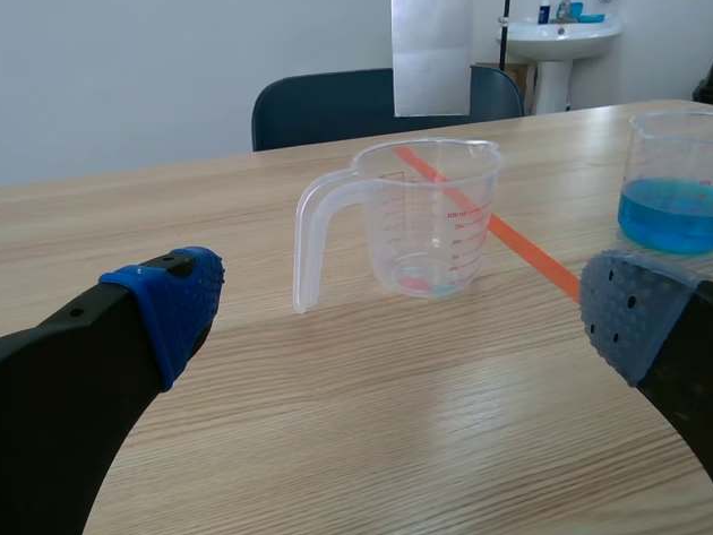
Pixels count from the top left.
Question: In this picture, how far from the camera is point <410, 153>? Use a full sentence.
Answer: Seen from the camera, point <410, 153> lies at a depth of 293 mm.

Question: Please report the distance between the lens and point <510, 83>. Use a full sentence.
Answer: From the lens, point <510, 83> is about 730 mm away.

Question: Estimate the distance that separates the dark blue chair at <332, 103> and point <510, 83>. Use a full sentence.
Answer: The dark blue chair at <332, 103> and point <510, 83> sit about 300 mm from each other.

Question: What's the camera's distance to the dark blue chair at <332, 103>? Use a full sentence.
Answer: The distance from the camera to the dark blue chair at <332, 103> is 676 mm.

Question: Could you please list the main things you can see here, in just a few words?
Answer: Measuring cups, blue liquid, table, chair, sink, gripper fingers

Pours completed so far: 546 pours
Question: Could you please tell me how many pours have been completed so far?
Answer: So far, 546 pours have been completed.

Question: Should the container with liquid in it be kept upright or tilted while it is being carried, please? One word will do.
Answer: Upright

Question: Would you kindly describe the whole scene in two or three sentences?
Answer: A clear plastic measuring cup with a handle stands on a light wooden table, between two gripper fingers with blue tips. To the right is another clear container holding blue liquid, and an orange strip runs across the tabletop. A dark chair and a white pedestal sink are in the background.

